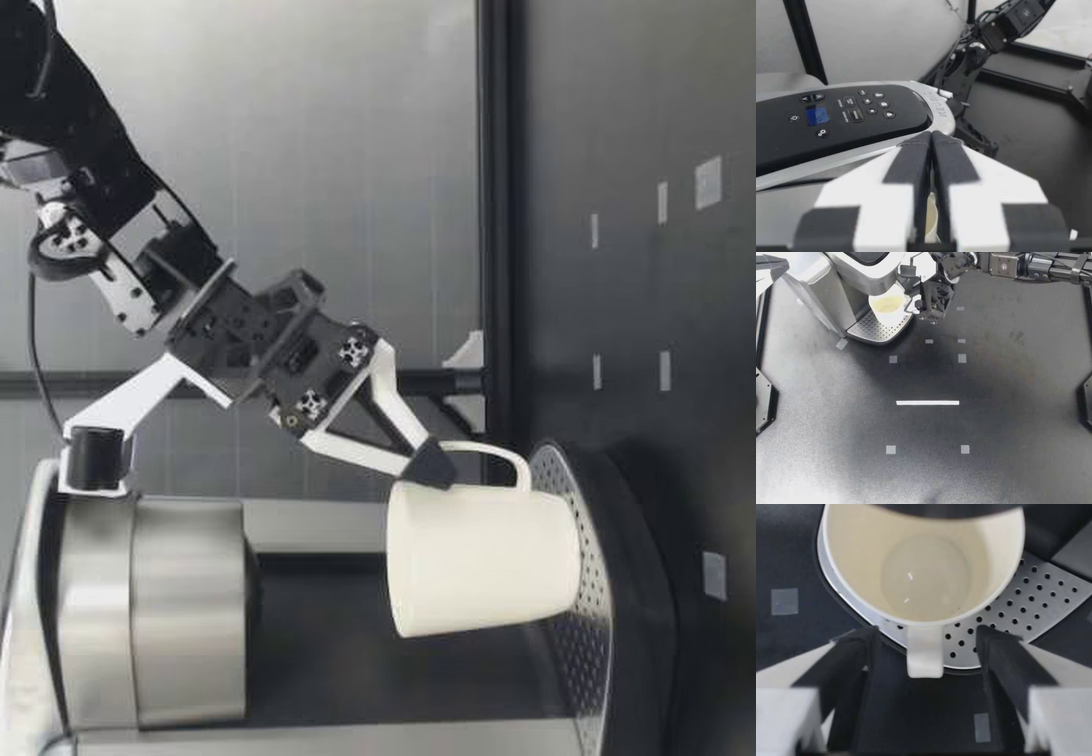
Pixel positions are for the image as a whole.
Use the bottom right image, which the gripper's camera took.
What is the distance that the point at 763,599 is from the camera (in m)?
0.26

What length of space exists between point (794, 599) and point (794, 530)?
5.0 cm

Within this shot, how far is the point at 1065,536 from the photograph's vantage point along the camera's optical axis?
19.8cm

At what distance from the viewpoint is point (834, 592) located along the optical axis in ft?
0.76

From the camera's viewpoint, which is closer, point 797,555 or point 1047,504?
point 1047,504

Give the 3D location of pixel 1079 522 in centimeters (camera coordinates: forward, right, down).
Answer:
(18.2, 7.6, -5.2)

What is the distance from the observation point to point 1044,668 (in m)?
0.08

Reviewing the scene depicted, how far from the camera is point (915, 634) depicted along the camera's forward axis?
0.490ft

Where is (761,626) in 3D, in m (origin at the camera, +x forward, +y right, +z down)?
(0.260, -0.114, -0.003)

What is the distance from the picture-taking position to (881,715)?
0.831 ft

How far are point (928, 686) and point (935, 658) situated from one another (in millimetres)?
108

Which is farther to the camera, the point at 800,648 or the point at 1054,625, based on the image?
the point at 800,648

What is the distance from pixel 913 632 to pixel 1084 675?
0.08 m

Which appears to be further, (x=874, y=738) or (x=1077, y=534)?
(x=874, y=738)

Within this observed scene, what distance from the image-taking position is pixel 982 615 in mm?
226

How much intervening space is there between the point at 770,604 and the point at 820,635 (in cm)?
4.3

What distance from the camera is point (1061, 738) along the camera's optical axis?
0.06 m
